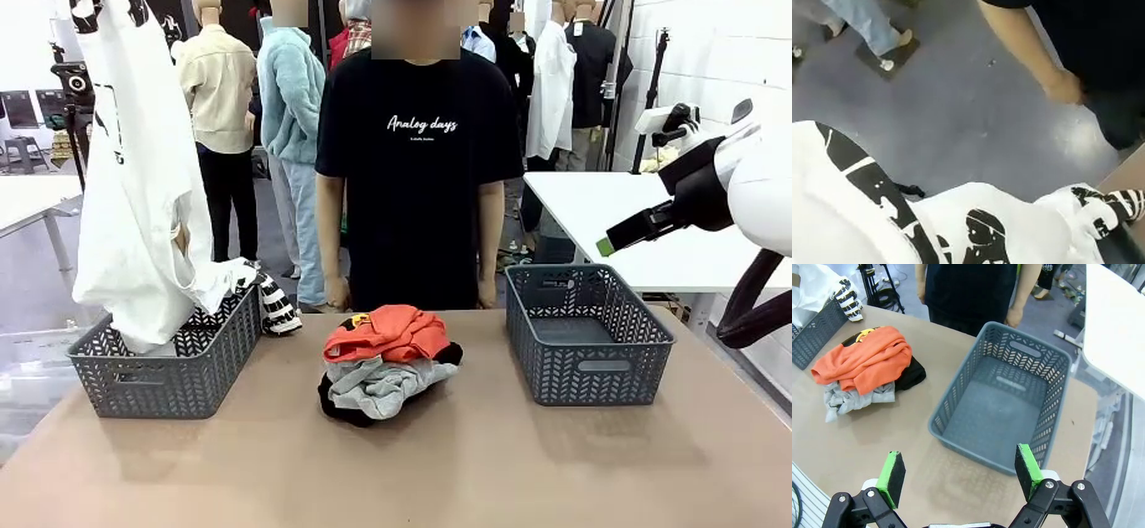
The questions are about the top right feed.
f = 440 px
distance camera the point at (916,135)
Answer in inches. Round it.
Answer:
Around 84 in.
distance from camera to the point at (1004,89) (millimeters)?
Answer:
Roughly 2015 mm.
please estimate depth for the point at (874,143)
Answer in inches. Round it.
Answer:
It's roughly 88 in from the lens.
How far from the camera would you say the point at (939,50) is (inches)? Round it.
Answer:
89 in from the camera.
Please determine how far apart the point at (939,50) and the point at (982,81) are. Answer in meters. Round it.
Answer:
Just about 0.33 m.
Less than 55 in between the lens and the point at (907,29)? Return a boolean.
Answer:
False
